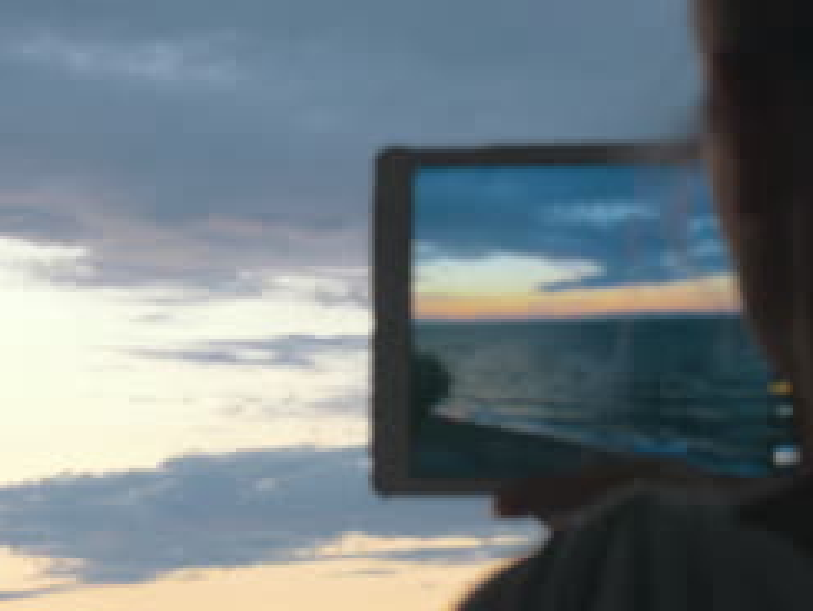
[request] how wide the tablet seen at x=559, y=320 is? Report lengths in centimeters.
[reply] 20.5 centimeters
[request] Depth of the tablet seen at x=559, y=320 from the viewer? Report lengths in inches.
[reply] 61.7 inches
